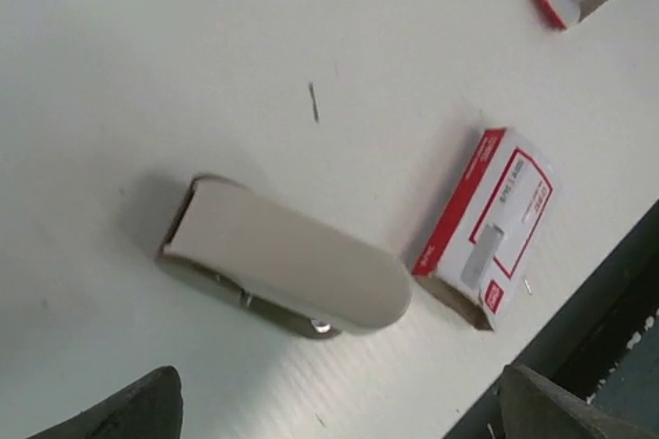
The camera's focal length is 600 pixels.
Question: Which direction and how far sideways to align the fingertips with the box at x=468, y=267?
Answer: right by 4.4 cm

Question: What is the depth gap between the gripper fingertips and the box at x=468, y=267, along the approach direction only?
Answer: about 6.4 cm

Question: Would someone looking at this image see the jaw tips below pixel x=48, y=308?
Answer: yes

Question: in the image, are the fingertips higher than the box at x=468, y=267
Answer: no

